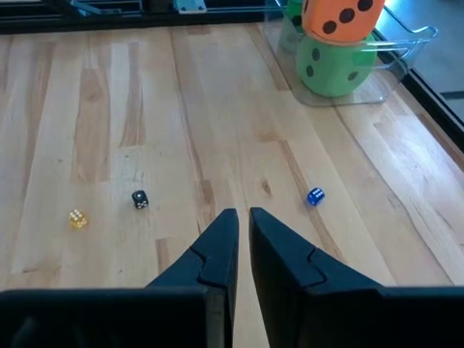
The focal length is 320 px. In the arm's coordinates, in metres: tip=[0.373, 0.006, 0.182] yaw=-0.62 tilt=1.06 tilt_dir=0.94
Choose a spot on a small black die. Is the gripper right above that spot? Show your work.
Small black die: pixel (140, 199)
Spot straight below the gripper: (231, 346)
Offset right in the picture ≈ -0.091 m
Offset up in the picture ≈ 0.132 m
Picture right, in the arm's axes = (cos(yaw), sin(yaw)) = (cos(-0.62), sin(-0.62)) = (0.814, -0.581)
Picture up, in the arm's axes = (-sin(yaw), cos(yaw)) = (0.581, 0.814)
Move = offset right × picture right + offset up × picture up = -0.091 × (0.814, -0.581) + 0.132 × (0.581, 0.814) = (0.003, 0.160) m
New position = tip + move = (0.373, 0.006) + (0.003, 0.160) = (0.376, 0.166) m
Length of the move = √(0.003² + 0.160²) = 0.160 m
Lined up (within 0.02 m)? 0.160 ≥ 0.02, so no
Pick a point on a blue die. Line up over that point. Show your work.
Blue die: pixel (316, 193)
Spot straight below the gripper: (231, 346)
Offset right in the picture ≈ 0.095 m
Offset up in the picture ≈ 0.145 m
Picture right, in the arm's axes = (cos(yaw), sin(yaw)) = (cos(-0.62), sin(-0.62)) = (0.814, -0.581)
Picture up, in the arm's axes = (-sin(yaw), cos(yaw)) = (0.581, 0.814)
Move = offset right × picture right + offset up × picture up = 0.095 × (0.814, -0.581) + 0.145 × (0.581, 0.814) = (0.162, 0.063) m
New position = tip + move = (0.373, 0.006) + (0.162, 0.063) = (0.535, 0.069) m
Length of the move = √(0.162² + 0.063²) = 0.174 m
Lined up before the move (within 0.02 m)? 0.174 ≥ 0.02, so no
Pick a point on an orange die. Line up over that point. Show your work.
Orange die: pixel (340, 20)
Spot straight below the gripper: (231, 346)
Offset right in the picture ≈ 0.133 m
Offset up in the picture ≈ 0.318 m
Picture right, in the arm's axes = (cos(yaw), sin(yaw)) = (cos(-0.62), sin(-0.62)) = (0.814, -0.581)
Picture up, in the arm's axes = (-sin(yaw), cos(yaw)) = (0.581, 0.814)
Move = offset right × picture right + offset up × picture up = 0.133 × (0.814, -0.581) + 0.318 × (0.581, 0.814) = (0.293, 0.182) m
New position = tip + move = (0.373, 0.006) + (0.293, 0.182) = (0.666, 0.188) m
Length of the move = √(0.293² + 0.182²) = 0.345 m
Lined up before the move (within 0.02 m)? 0.345 ≥ 0.02, so no
